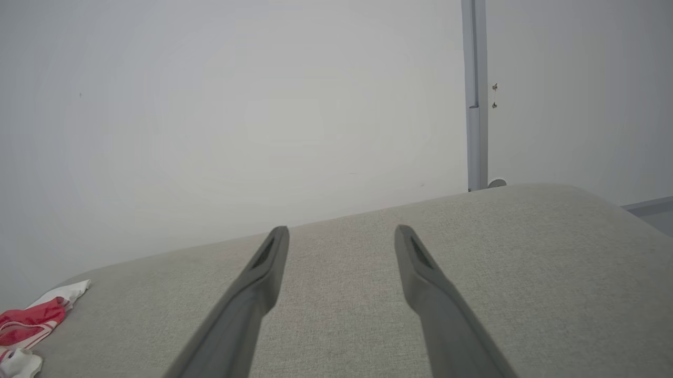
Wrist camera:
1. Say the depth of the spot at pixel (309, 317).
10.7 in
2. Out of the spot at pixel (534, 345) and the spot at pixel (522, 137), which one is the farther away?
the spot at pixel (522, 137)
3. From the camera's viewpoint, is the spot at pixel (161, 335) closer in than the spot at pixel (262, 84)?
yes
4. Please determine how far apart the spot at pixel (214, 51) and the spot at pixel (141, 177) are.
12.0 in
